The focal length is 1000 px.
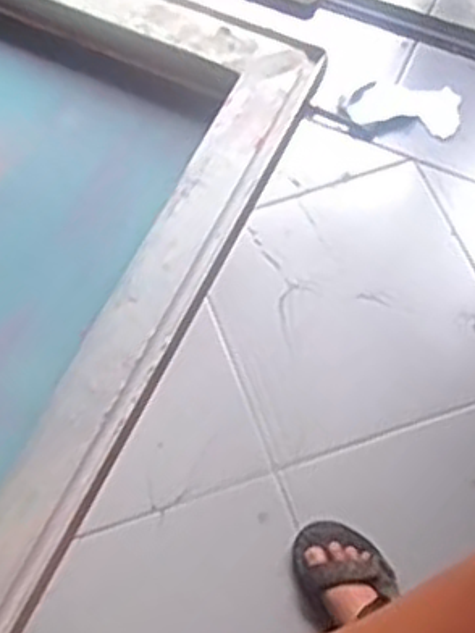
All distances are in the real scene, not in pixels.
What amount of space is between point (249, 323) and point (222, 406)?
136 millimetres

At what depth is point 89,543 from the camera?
1405 mm

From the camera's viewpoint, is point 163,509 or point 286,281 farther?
point 286,281

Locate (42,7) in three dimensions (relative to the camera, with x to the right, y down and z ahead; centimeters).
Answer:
(-12.0, -19.1, 59.2)

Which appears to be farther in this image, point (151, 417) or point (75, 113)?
point (151, 417)

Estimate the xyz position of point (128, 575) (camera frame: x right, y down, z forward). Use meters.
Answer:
(-0.151, 0.348, 1.409)

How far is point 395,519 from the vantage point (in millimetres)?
1459

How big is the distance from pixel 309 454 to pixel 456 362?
27.3 cm

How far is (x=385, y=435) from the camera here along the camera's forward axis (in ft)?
4.894

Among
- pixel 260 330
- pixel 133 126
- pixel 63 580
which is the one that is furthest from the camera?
pixel 260 330

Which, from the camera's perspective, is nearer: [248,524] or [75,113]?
[75,113]

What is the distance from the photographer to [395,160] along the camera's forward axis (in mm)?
1671

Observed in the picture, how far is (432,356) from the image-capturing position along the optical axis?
1568mm

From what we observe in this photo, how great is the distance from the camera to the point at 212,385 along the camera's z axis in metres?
1.485

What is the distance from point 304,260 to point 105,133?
1.027m

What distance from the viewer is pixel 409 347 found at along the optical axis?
157.1 centimetres

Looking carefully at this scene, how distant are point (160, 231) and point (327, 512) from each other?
3.244ft

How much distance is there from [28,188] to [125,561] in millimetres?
937

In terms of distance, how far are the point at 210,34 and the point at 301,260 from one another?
3.351 ft

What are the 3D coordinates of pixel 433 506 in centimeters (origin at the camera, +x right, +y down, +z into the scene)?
(26.5, 25.4, 146.0)

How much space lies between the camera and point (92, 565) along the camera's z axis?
4.600 feet

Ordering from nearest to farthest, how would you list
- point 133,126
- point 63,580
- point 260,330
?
point 133,126, point 63,580, point 260,330

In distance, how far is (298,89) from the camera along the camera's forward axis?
56.9 centimetres
